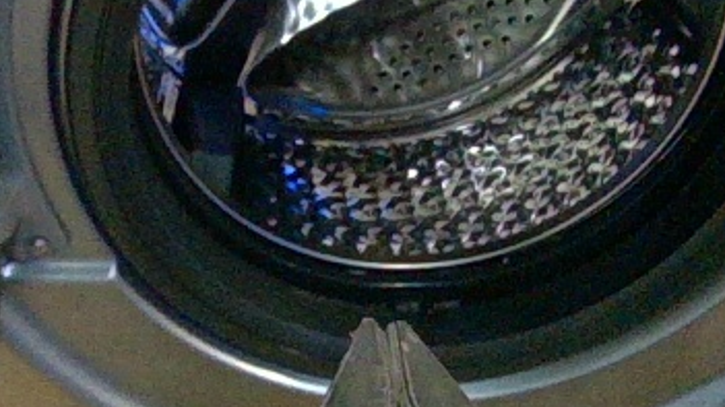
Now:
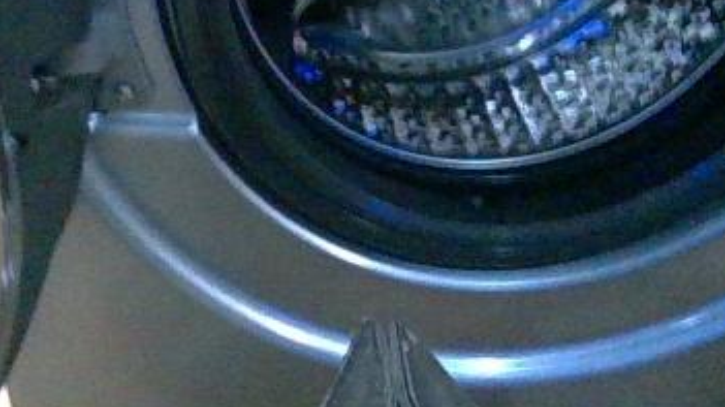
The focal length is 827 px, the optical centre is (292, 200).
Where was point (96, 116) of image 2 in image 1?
[12, 267]
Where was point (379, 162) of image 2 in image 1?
[312, 275]
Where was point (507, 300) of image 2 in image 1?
out of view
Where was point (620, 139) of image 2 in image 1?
[556, 243]
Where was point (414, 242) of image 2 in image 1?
hidden
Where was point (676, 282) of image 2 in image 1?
[612, 392]
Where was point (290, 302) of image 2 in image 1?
out of view
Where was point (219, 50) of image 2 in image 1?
[135, 198]
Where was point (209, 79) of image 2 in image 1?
[126, 226]
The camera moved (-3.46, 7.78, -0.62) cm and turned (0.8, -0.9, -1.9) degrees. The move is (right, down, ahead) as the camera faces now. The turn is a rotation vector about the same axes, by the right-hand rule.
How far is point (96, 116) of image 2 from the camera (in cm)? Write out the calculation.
Match in image 1: (12, 267)
Lens distortion: small
Corrected for the turn = (12, 267) rotated by (-0.8, 0.9, 1.9) degrees = (24, 269)
Disparity in y = 269 − 116 = 153 px
Pixels from centre = 269 − 200 = 69 px
Depth = (focal length × move down − pixels from centre × move ahead) ÷ disparity = (827 × 7.78 − 69 × (-0.62)) ÷ 153 = (6434.06 − (-42.78)) ÷ 153 = 6476.84 ÷ 153 = 42.3 cm
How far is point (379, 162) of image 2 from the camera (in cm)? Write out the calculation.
Match in image 1: (312, 275)
Lens distortion: small
Corrected for the turn = (312, 275) rotated by (-0.8, 0.9, 1.9) degrees = (322, 288)
Disparity in y = 288 − 162 = 126 px
Pixels from centre = 288 − 200 = 88 px
Depth = (focal length × move down − pixels from centre × move ahead) ÷ disparity = (827 × 7.78 − 88 × (-0.62)) ÷ 126 = (6434.06 − (-54.56)) ÷ 126 = 6488.62 ÷ 126 = 51.5 cm
